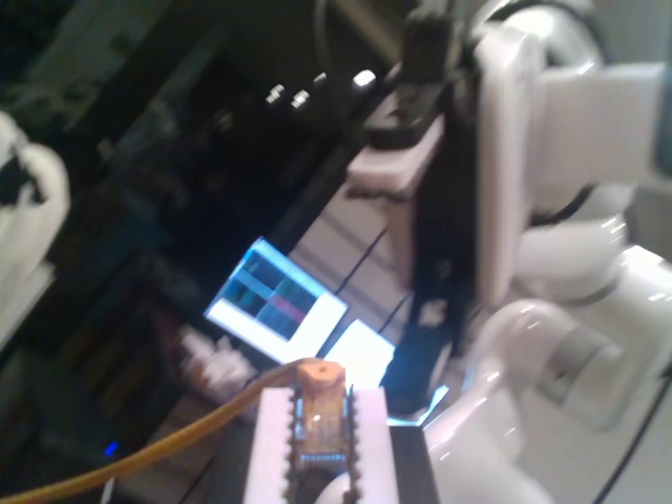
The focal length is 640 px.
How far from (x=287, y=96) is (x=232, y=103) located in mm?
362

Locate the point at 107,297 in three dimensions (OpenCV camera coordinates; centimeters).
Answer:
(-138.0, 24.5, 387.2)

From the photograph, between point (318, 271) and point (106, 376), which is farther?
point (318, 271)

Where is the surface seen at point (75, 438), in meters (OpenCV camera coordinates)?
(-0.913, 0.632, 2.251)

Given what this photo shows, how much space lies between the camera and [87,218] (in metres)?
3.90

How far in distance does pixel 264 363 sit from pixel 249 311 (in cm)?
33.4

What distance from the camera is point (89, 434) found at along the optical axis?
2394mm

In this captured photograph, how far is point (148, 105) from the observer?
4035mm

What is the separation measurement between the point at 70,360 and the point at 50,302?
35.7 centimetres

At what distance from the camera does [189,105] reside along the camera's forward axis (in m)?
4.10

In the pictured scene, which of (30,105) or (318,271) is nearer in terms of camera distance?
(30,105)

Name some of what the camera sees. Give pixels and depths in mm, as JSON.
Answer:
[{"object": "plug", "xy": [317, 415], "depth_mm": 132}]

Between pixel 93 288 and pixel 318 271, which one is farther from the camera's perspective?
pixel 318 271

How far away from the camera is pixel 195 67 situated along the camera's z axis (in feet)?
13.42

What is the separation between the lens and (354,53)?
4.03 metres

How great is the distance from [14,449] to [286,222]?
2.51m

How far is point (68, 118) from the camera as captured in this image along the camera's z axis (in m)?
3.92

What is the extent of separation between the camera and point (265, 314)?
3.89m
